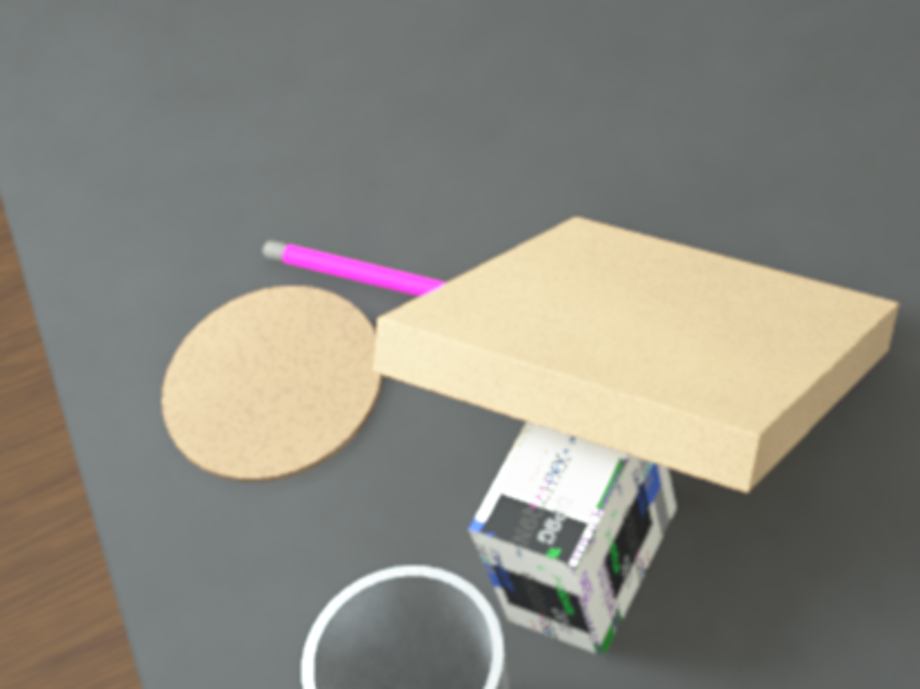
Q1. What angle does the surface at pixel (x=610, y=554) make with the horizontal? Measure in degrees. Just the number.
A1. 90

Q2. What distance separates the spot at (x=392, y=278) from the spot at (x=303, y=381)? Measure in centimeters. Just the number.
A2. 6.0

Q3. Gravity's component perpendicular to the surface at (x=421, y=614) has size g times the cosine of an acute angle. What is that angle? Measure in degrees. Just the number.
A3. 82

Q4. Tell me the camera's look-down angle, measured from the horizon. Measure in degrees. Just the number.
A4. 53

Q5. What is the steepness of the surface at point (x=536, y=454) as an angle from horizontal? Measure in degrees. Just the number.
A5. 0

